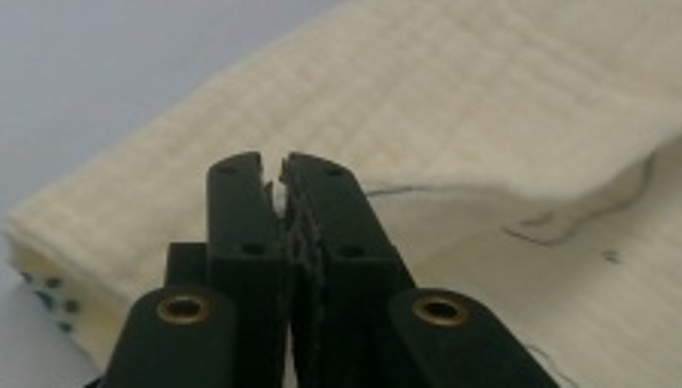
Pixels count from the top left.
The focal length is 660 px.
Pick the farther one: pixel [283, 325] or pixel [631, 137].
pixel [631, 137]
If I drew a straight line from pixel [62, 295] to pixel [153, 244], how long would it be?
approximately 2.5 centimetres
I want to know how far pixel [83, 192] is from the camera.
approximately 13.7 centimetres
